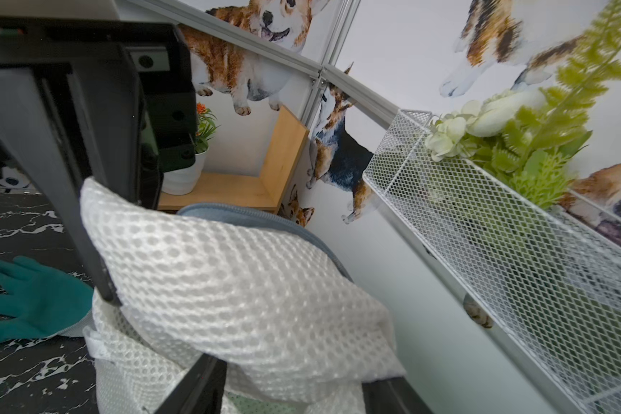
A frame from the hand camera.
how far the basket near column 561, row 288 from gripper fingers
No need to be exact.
28 cm
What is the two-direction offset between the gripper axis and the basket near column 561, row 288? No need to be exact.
25 cm right, 7 cm down
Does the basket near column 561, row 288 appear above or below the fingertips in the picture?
above
